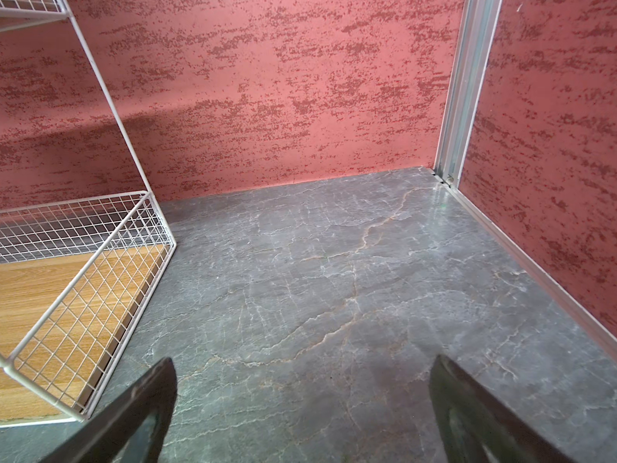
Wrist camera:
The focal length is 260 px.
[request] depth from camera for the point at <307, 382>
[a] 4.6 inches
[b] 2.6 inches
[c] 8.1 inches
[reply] c
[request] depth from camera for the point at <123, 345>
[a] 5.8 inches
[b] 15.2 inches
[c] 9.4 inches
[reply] c
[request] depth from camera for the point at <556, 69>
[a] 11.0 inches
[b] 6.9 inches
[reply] a
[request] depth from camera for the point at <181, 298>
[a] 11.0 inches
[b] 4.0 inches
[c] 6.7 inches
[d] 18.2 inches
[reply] a
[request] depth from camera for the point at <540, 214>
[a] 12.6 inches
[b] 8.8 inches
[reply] a
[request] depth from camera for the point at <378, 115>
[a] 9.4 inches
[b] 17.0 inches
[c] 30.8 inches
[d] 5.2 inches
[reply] b
